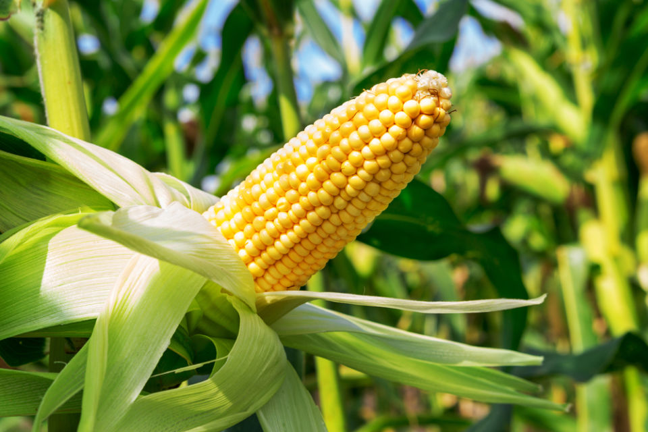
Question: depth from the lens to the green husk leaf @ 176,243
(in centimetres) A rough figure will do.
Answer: 40 centimeters.

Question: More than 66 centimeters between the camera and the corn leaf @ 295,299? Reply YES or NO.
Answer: NO.

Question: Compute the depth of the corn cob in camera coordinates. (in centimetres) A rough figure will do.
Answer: 45 centimeters.

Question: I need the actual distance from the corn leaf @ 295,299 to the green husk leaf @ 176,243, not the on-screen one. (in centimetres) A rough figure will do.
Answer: 9 centimeters.

